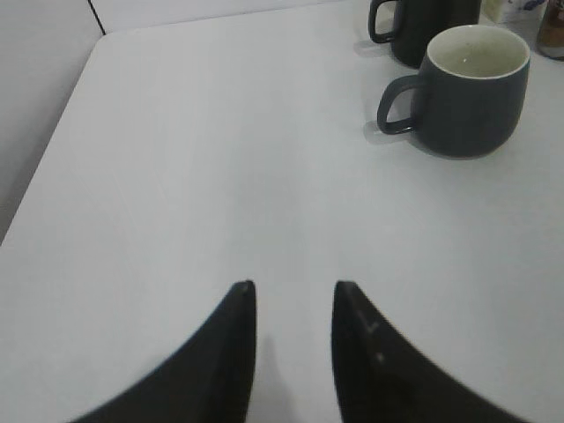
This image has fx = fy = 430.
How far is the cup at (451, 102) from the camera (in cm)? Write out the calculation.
Physical size: about 11.0 cm
Opposite edges: (434, 150), (480, 26)
Apparent size = sqrt((480 - 434)^2 + (150 - 26)^2) = 132 px
Depth = focal length * physical size / apparent size = 430 * 11.0 / 132 = 35.8 cm
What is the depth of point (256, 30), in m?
0.580
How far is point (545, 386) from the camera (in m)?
0.257
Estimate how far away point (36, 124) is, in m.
0.512
